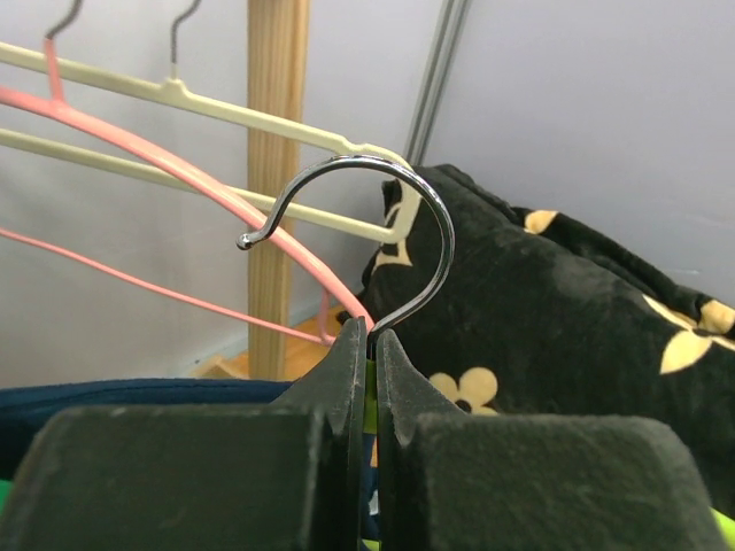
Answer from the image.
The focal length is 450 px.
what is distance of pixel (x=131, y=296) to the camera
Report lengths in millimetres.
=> 565
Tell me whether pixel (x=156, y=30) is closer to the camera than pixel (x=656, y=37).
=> Yes.
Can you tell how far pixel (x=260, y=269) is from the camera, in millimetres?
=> 465
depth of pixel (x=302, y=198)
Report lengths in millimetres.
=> 687
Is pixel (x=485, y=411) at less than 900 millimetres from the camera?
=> Yes.
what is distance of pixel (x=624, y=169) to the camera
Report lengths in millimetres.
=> 600
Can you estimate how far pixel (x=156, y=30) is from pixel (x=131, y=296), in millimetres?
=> 313
